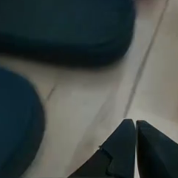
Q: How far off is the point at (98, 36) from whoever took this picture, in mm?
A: 200 mm
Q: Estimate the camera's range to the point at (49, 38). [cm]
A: 19.8 cm
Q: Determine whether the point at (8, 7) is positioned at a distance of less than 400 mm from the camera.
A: Yes
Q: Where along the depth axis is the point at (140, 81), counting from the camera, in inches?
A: 8.6 in
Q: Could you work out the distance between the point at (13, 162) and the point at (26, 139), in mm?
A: 18 mm
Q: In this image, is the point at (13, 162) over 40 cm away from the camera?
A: No
